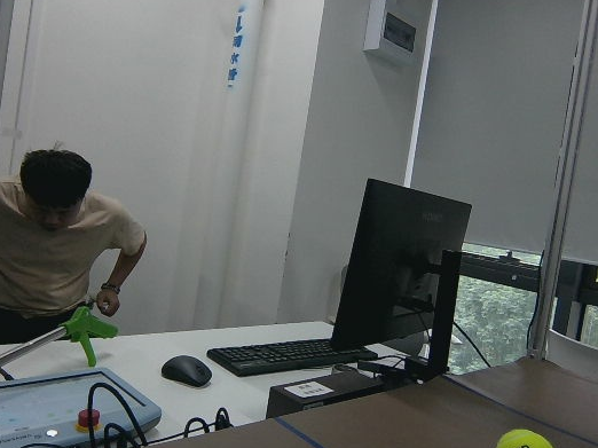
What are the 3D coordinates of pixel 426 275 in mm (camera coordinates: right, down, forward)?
(282, 114, 1169)

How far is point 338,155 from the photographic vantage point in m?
2.539

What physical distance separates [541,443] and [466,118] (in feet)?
7.777

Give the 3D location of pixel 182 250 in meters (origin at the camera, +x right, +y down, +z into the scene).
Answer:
(-0.588, 0.133, 2.698)

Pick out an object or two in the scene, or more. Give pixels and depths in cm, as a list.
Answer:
- person [47, 245]: 140.8 cm

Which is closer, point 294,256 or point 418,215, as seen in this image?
point 418,215

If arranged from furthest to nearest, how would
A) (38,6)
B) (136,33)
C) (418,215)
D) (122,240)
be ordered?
(136,33), (38,6), (122,240), (418,215)

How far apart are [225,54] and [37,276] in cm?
163.9

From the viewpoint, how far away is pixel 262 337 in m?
1.454

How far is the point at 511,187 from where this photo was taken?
8.447 feet

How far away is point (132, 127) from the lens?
8.021 feet

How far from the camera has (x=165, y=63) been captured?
8.203 feet

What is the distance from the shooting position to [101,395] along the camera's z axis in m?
0.874

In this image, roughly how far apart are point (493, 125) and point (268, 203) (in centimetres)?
119.6

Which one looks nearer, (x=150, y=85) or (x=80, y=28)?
(x=80, y=28)

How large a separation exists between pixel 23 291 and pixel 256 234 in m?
1.219

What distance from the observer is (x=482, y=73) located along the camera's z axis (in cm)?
271.0

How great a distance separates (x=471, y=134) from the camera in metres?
2.730
